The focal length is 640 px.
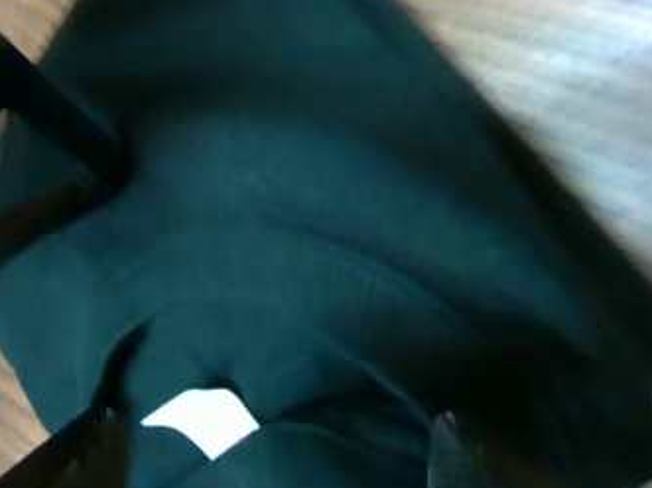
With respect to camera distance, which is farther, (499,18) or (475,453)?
(499,18)

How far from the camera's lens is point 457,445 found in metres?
0.088

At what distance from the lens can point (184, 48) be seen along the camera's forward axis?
0.674 feet

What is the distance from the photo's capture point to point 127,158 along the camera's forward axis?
205 millimetres

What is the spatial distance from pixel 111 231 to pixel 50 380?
0.250 ft

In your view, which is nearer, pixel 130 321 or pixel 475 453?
pixel 475 453

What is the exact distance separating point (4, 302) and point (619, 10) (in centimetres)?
23.8

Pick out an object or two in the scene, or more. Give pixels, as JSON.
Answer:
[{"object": "tag", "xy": [203, 420]}, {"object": "shirt", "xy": [302, 231]}]

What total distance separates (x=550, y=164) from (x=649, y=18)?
0.045 m

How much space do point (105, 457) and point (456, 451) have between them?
48mm

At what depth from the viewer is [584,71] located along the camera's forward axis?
0.181m

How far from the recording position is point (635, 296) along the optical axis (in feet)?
0.591

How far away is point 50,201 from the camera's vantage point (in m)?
0.160

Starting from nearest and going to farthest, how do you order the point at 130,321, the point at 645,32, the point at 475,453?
the point at 475,453, the point at 645,32, the point at 130,321

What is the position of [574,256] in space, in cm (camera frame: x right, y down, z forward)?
(6.7, 0.3, 18.1)

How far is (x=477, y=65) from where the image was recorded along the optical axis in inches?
7.59

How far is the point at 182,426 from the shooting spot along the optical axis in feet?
0.696

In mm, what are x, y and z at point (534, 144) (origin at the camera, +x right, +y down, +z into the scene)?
(60, -29, 189)
